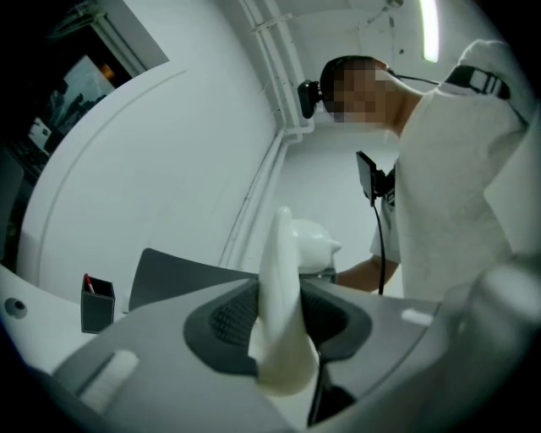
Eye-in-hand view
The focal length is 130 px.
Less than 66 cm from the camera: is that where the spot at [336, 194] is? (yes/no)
No.

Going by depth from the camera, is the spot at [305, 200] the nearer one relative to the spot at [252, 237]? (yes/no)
No.

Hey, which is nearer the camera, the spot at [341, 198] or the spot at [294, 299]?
The spot at [294, 299].

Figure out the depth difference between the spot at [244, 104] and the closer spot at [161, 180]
Around 41.8 cm.

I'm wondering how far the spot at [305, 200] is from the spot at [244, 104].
Around 108.3 cm.

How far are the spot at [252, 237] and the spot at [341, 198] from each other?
Around 92.0 cm.

